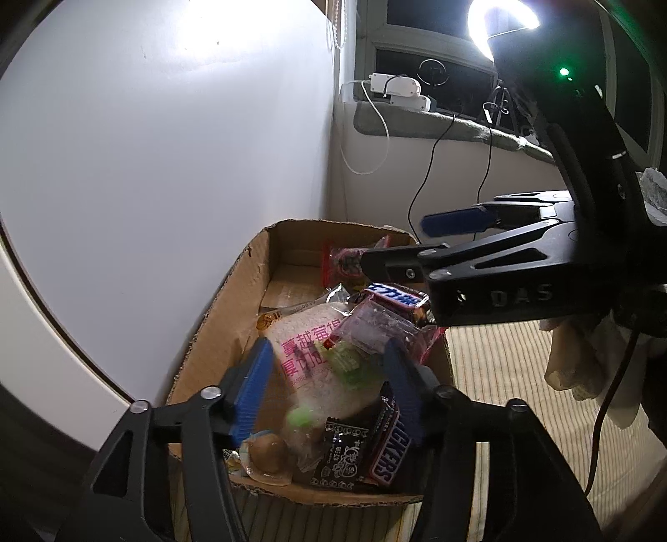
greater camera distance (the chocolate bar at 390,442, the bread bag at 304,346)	The bread bag.
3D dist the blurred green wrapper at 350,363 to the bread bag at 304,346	38 millimetres.
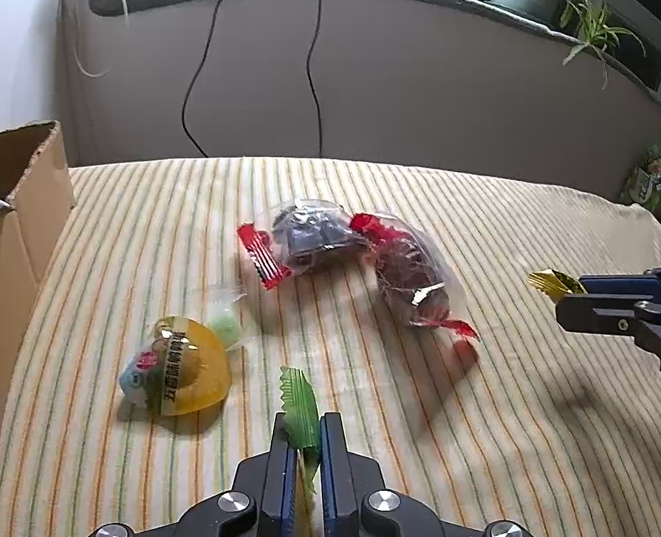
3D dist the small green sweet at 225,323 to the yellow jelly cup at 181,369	32 millimetres.
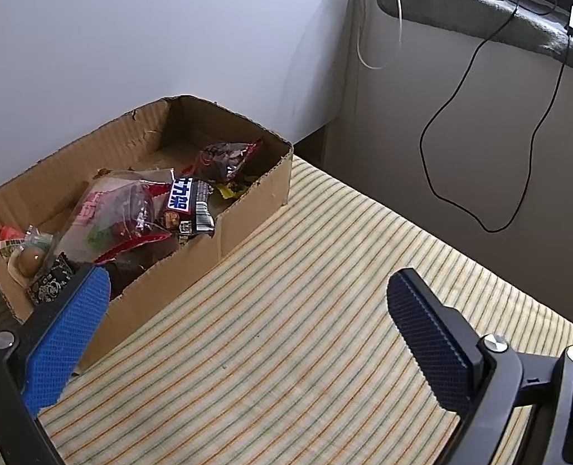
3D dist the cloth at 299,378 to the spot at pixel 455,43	497 millimetres.
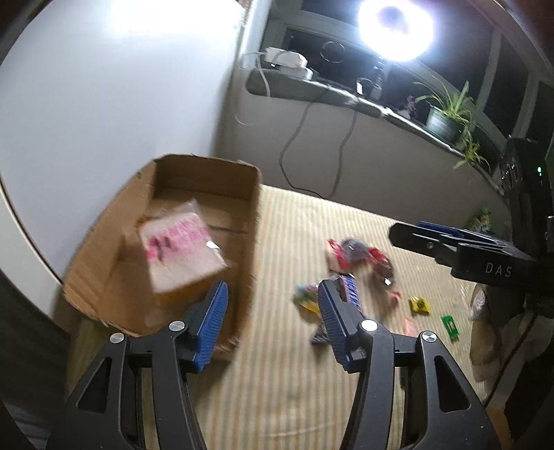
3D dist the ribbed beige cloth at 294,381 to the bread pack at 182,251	169 millimetres.
